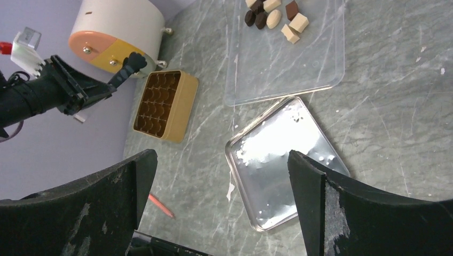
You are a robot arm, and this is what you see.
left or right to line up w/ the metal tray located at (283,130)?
right
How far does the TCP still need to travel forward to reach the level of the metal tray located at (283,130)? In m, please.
0.177 m
